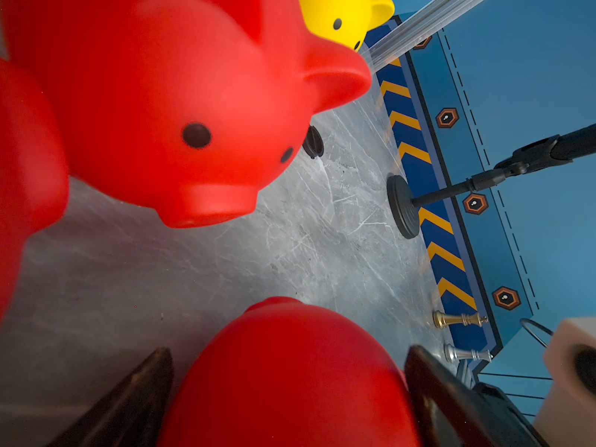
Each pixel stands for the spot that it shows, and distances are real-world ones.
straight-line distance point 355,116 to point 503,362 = 60 cm.
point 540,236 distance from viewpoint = 52 cm.
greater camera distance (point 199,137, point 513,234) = Point 513,234.
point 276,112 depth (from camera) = 8 cm.
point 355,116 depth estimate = 38 cm.
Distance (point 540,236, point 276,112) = 66 cm.
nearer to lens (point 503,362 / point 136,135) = Point 136,135.
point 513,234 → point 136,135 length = 69 cm.
